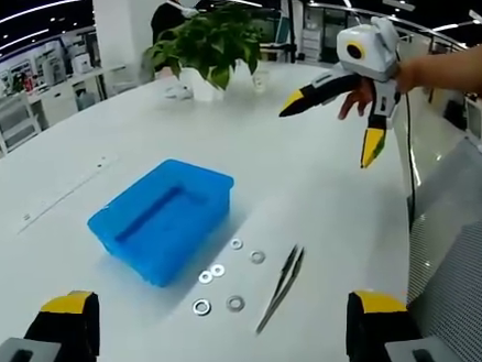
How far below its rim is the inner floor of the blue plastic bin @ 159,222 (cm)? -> Approximately 4.9 cm
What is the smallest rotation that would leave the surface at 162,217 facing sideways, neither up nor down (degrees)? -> Approximately 89 deg
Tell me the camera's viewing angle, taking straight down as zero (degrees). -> Approximately 53 deg
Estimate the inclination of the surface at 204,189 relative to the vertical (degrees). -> Approximately 6 deg
